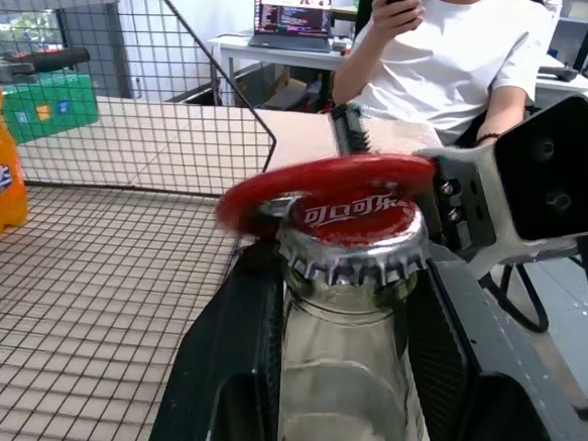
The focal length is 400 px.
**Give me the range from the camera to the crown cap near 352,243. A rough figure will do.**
7 centimetres

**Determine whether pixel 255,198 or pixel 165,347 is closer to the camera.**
pixel 255,198

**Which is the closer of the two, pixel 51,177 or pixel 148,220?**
pixel 148,220

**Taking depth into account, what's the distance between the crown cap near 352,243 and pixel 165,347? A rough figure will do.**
22 centimetres

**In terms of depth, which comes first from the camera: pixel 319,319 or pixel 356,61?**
pixel 319,319

